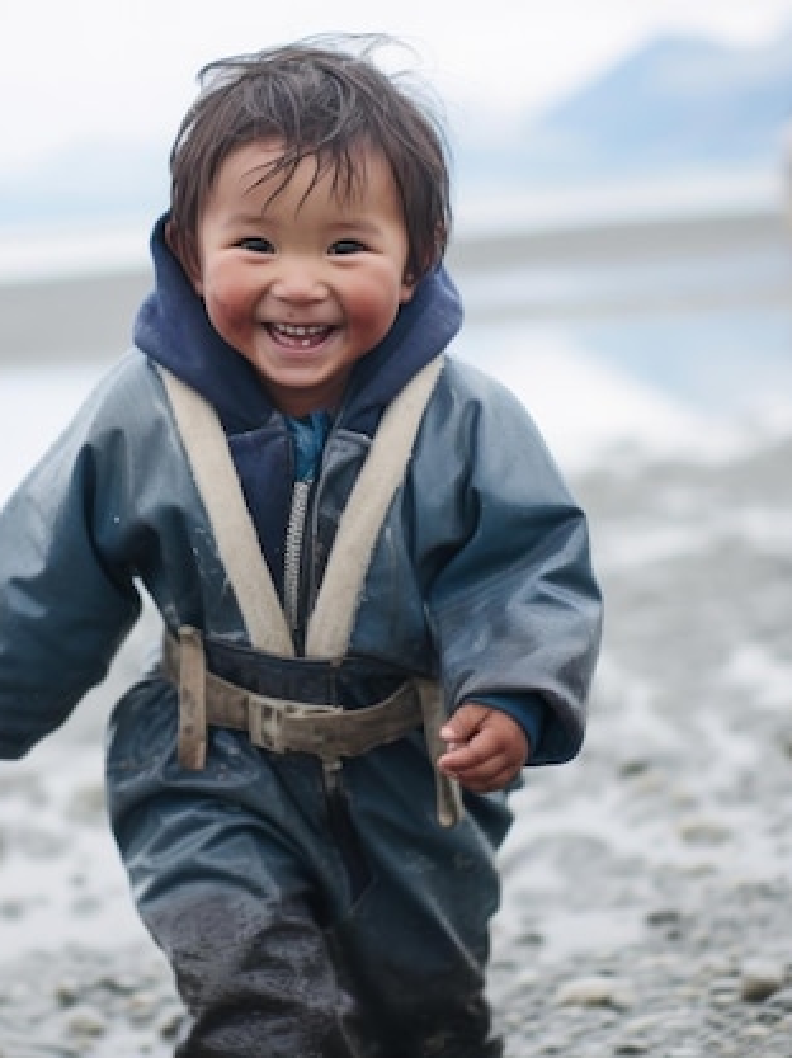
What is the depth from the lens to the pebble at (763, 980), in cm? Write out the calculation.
Edges: (739, 980), (787, 980)
Real size across the line of sight ≈ 9.0 cm
Size in the image = 787 - 739 = 48 px
Focal length ≈ 1830 px
Distance = focal length · real size / size in the image = 1830 · 9.0 / 48 = 343.1 cm
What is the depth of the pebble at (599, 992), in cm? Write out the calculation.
Edges: (556, 991), (635, 995)
Real size across the line of sight ≈ 15.3 cm
Size in the image = √((635 - 556)² + (995 - 991)²) = 79 px
Distance = focal length · real size / size in the image = 1830 · 15.3 / 79 = 354.4 cm
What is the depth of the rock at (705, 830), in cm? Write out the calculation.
Edges: (679, 830), (731, 831)
Real size across the line of sight ≈ 12.5 cm
Size in the image = √((731 - 679)² + (831 - 830)²) = 52 px
Distance = focal length · real size / size in the image = 1830 · 12.5 / 52 = 439.9 cm
